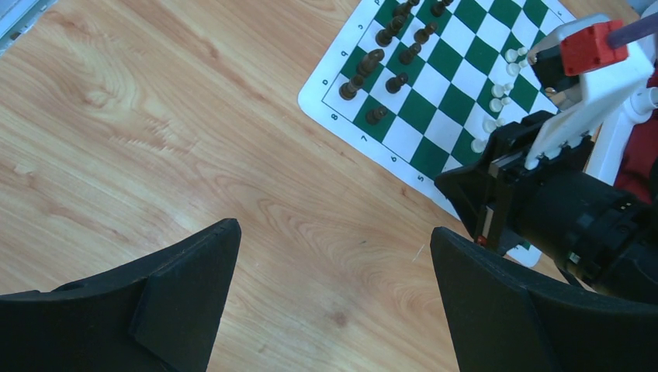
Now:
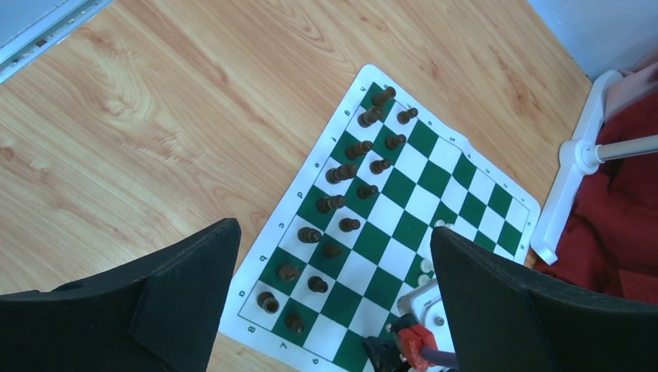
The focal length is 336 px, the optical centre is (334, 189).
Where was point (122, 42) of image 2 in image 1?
[96, 23]
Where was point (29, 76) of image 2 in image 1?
[0, 72]
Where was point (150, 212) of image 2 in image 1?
[149, 210]
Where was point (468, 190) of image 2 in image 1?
hidden
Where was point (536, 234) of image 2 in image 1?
hidden
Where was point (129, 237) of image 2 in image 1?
[130, 238]
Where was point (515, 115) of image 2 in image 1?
hidden
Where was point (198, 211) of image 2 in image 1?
[200, 203]
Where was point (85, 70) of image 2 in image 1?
[60, 59]
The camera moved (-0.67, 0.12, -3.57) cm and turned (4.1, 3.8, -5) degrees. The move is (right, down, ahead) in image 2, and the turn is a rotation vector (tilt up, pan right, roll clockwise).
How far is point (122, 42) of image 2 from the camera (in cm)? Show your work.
Match in image 1: (96, 23)
Lens distortion: small
Corrected for the turn = (96, 23) rotated by (-4.1, -3.8, 5) degrees = (85, 24)
Disparity in x = 85 − 122 = -37 px
Pixels from centre = 85 − 334 = -249 px
Depth = (focal length × move right − pixels from centre × move ahead) ÷ disparity = (336 × (-0.67) − (-249) × (-3.57)) ÷ (-37) = (-225.12 − 888.93) ÷ (-37) = -1114.05 ÷ (-37) = 30.1 cm
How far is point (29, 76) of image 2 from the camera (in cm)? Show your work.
Match in image 1: (0, 72)
Lens distortion: small
Corrected for the turn = (0, 72) rotated by (-4.1, -3.8, 5) degrees = (-26, 61)
Disparity in x = -26 − 29 = -55 px
Pixels from centre = -26 − 334 = -360 px
Depth = (focal length × move right − pixels from centre × move ahead) ÷ disparity = (336 × (-0.67) − (-360) × (-3.57)) ÷ (-55) = (-225.12 − 1285.2) ÷ (-55) = -1510.32 ÷ (-55) = 27.5 cm
